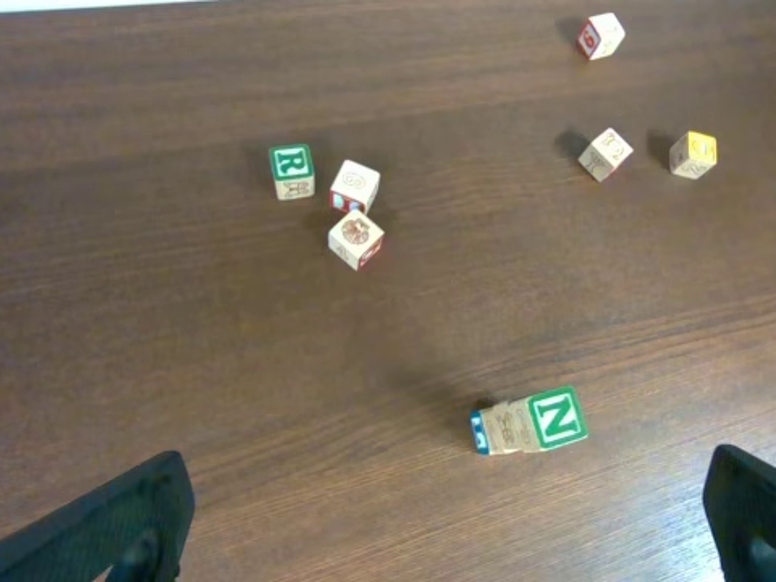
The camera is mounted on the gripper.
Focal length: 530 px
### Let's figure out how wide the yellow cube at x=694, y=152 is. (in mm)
43

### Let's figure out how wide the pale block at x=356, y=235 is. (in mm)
35

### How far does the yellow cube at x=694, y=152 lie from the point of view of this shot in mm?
495

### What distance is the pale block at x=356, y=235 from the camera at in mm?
395

